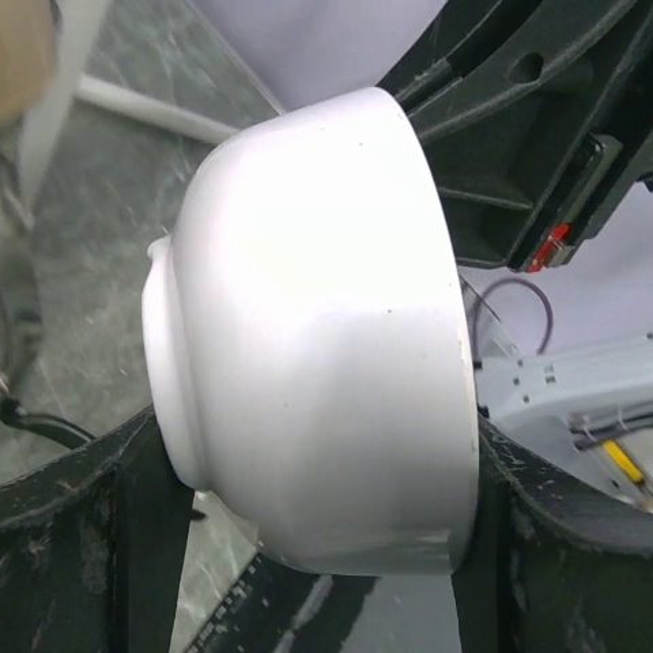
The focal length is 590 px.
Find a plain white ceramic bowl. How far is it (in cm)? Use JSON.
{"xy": [306, 333], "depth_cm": 8.9}
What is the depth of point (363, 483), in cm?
9.2
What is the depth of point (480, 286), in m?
0.850
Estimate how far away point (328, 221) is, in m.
0.093
